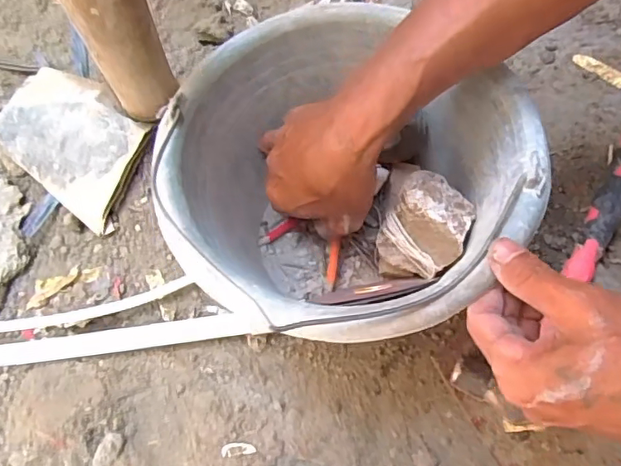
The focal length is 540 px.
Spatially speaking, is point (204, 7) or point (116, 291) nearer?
point (116, 291)

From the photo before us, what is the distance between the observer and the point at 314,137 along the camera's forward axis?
0.374 m

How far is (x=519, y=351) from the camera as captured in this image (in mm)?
283

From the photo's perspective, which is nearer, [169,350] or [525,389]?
[525,389]

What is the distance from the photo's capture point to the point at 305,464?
0.469m

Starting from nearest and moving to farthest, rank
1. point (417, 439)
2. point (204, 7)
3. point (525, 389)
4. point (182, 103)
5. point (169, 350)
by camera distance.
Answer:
point (525, 389), point (182, 103), point (417, 439), point (169, 350), point (204, 7)

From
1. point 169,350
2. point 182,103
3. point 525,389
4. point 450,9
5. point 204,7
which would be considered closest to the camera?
point 525,389

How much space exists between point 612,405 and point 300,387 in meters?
0.288

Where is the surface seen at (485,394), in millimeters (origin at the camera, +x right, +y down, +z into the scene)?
(142, 131, 437)

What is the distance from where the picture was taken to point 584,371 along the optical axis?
0.835 ft

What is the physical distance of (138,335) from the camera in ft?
1.667

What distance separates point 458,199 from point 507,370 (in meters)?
0.157

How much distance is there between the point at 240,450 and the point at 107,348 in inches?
6.11

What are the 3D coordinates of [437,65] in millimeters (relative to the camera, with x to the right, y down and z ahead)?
(74, -98, 316)

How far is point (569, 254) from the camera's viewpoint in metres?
0.487

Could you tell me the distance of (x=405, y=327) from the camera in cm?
31.2

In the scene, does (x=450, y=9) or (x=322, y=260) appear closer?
(x=450, y=9)

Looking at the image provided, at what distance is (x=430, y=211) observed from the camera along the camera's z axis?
1.277 feet

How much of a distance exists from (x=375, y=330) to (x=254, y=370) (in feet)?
0.701

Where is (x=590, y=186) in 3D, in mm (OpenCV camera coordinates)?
(266, -44, 508)

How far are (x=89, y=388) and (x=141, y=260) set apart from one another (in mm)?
125

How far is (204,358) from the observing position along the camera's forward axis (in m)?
0.506
